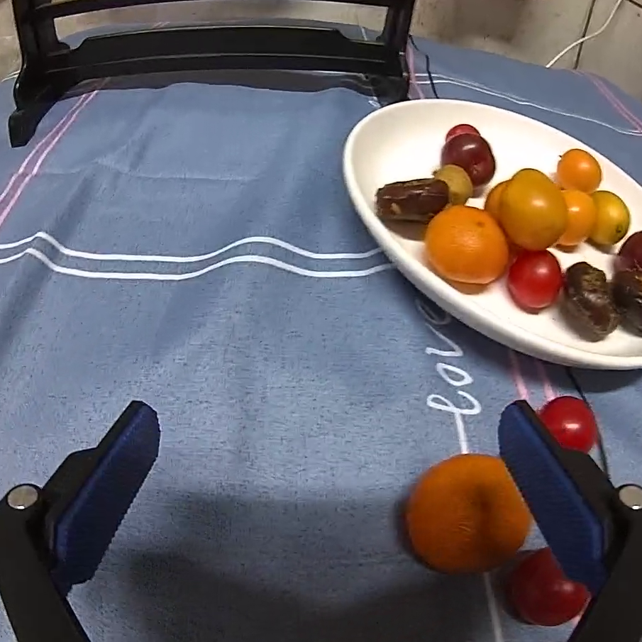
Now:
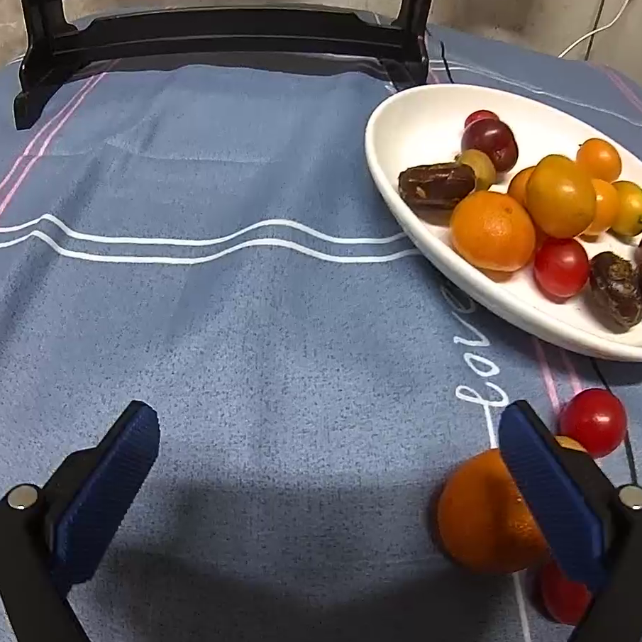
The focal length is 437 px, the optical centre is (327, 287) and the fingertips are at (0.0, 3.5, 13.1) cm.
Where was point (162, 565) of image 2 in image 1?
[149, 563]
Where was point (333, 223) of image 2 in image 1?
[313, 239]
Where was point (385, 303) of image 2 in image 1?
[361, 316]
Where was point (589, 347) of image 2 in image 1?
[563, 357]
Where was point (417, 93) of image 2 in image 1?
[397, 109]
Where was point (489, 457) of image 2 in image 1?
[463, 461]
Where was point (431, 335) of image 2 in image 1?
[404, 346]
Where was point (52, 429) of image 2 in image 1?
[47, 436]
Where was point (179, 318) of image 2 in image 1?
[165, 331]
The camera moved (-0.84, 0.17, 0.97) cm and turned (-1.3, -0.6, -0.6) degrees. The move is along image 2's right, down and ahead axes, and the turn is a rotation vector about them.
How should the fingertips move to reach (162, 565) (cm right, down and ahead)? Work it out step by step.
In image 1: (149, 563)
Lens distortion: too large to triangulate
Depth ≈ 11.5 cm
Right of the camera ≈ -5.4 cm
Down from the camera ≈ 9.2 cm
Offset = (right, down, depth) − fingertips = (-5.4, 9.2, 11.5) − (0.0, 3.5, 13.1) = (-5.4, 5.7, -1.6) cm
Between the fingers? no
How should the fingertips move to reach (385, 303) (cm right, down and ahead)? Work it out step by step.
In image 1: (361, 316)
Lens distortion: small
Corrected for the turn = (361, 316) rotated by (1.3, 0.6, 0.6) degrees = (365, 306)
Disparity in x = 365 − 385 = -20 px
Pixels from centre = 365 − 327 = 38 px
Depth = (focal length × move right − pixels from centre × move ahead) / disparity = (437 × (-0.84) − 38 × 0.97) / (-20) = (-367.08 − 36.86) / (-20) = -403.94 / (-20) = 20.2 cm
Right of the camera = (x − centre x) × depth / focal length = (385 − 327) × 20.2 / 437 = 2.7 cm
Down from the camera = (y − centre y) × depth / focal length = (303 − 287) × 20.2 / 437 = 0.7 cm
Offset = (right, down, depth) − fingertips = (2.7, 0.7, 20.2) − (0.0, 3.5, 13.1) = (2.7, -2.8, 7.1) cm
Between the fingers? no
